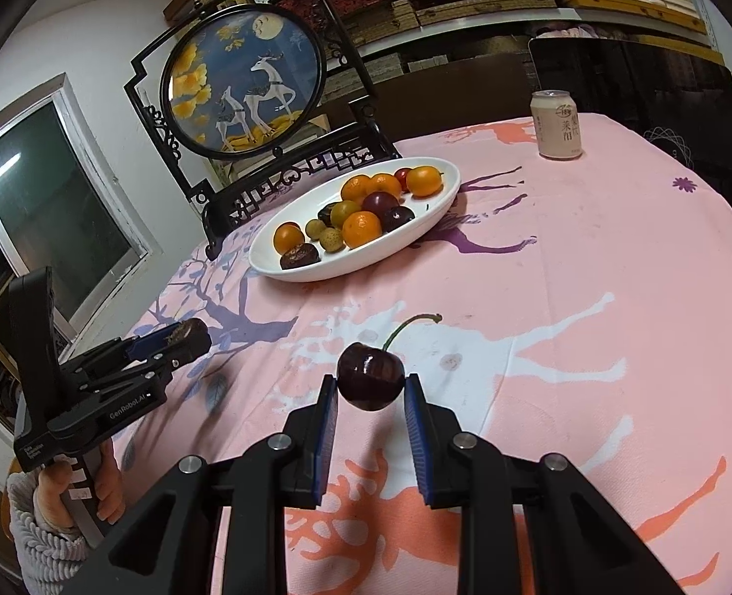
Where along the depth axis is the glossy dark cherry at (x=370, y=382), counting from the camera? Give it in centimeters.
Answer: Roughly 11.1 centimeters from the viewpoint.
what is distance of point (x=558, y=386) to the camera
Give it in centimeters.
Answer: Roughly 13.0 centimeters from the viewpoint.
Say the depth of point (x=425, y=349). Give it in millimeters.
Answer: 188 millimeters.
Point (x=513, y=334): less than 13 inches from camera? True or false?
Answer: true
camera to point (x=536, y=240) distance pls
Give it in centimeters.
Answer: Approximately 21.7 centimeters.
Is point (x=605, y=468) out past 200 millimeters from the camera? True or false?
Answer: false
